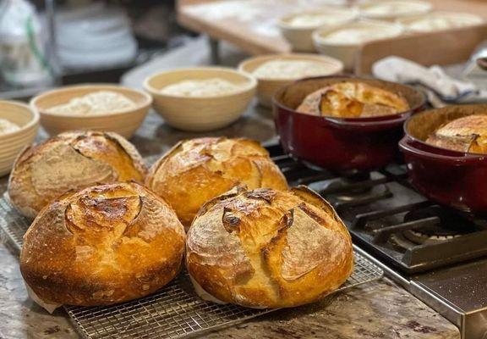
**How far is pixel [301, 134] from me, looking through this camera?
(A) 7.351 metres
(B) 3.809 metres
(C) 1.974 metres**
(C)

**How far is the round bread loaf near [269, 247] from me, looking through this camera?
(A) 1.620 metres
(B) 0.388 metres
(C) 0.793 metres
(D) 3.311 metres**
(A)

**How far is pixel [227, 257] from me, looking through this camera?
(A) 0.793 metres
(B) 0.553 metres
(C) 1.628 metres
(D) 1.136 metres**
(C)

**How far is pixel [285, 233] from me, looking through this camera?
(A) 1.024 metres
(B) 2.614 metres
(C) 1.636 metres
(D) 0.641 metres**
(C)

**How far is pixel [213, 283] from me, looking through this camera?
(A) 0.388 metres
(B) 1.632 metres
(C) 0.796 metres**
(B)

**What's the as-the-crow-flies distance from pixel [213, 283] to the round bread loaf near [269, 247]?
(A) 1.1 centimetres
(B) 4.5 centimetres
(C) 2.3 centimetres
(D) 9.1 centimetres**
(D)

